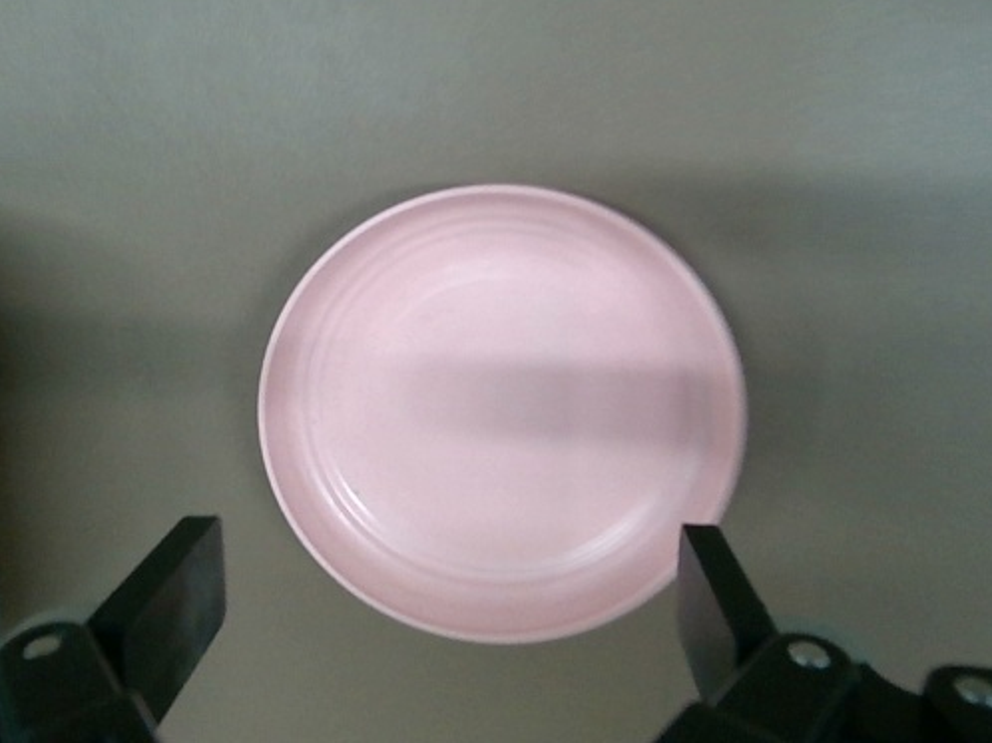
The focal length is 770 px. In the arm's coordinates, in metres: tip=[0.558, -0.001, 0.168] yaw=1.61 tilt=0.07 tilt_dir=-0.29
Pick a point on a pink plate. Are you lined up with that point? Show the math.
Pink plate: at (502, 407)
Where the gripper would land: (486, 355)
Error right in the picture ≈ 0.007 m
Error up in the picture ≈ -0.023 m
Picture right, in the arm's axes = (cos(yaw), sin(yaw)) = (cos(1.61), sin(1.61)) = (-0.039, 0.999)
Picture up, in the arm's axes = (-sin(yaw), cos(yaw)) = (-0.999, -0.039)
Move = error right · picture right + error up · picture up = 0.007 · (-0.039, 0.999) + (-0.023) · (-0.999, -0.039) = (0.023, 0.008) m
New position = tip + move = (0.558, -0.001) + (0.023, 0.008) = (0.581, 0.007) m
Length of the move = √(0.023² + 0.008²) = 0.024 m
Lined up (within 0.02 m)? 0.024 ≥ 0.02, so no
